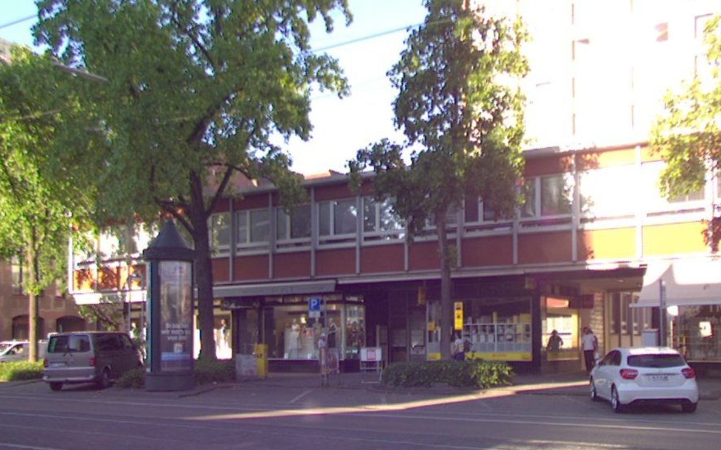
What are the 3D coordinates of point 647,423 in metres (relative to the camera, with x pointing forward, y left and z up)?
(15.64, -5.64, -3.77)

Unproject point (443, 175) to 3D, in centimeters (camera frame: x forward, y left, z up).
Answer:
(2438, -246, 140)

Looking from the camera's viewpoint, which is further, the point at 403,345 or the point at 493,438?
the point at 403,345

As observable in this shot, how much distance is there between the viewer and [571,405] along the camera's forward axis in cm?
2010

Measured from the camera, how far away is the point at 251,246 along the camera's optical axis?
36418 mm

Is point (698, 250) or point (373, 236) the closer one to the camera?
point (698, 250)

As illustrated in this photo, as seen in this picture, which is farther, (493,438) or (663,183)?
(663,183)

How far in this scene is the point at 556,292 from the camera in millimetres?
32714

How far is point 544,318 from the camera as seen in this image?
31160mm

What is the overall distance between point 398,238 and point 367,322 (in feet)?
19.7

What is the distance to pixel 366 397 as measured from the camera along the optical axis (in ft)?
79.0

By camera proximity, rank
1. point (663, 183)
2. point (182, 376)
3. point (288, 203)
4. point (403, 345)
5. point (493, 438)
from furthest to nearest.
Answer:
point (403, 345), point (288, 203), point (182, 376), point (663, 183), point (493, 438)

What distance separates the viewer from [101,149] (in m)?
31.5

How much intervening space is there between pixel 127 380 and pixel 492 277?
13305 mm

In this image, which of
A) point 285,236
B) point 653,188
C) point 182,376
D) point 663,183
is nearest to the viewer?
point 663,183

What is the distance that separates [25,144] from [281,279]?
467 inches

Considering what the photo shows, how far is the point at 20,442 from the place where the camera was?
37.9 feet

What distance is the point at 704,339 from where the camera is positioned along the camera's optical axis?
29992 mm

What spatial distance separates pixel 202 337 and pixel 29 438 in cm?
1922

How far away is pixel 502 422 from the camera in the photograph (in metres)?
15.7

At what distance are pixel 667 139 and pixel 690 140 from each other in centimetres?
54

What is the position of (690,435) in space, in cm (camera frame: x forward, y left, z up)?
(1287, -536, -330)

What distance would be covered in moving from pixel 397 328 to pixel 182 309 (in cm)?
1580
